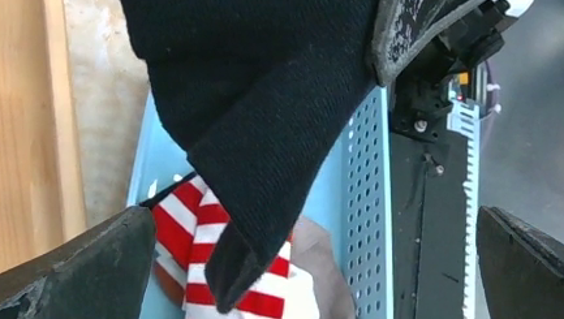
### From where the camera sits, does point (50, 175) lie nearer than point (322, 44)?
No

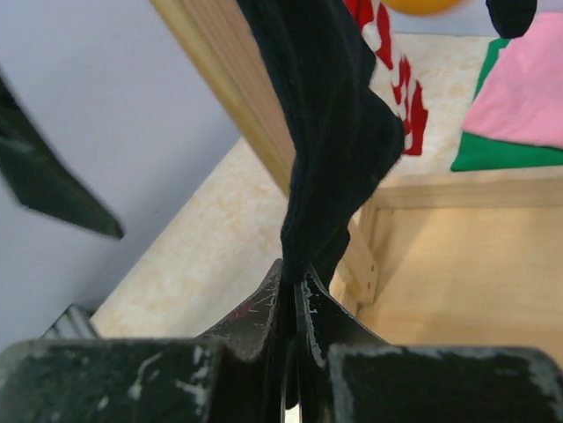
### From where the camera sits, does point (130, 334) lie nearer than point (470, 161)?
No

